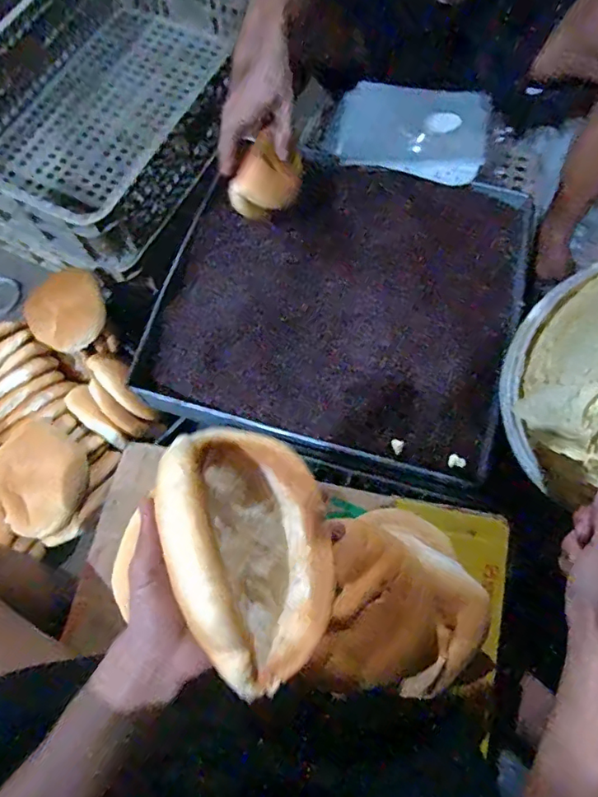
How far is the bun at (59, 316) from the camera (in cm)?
93.9
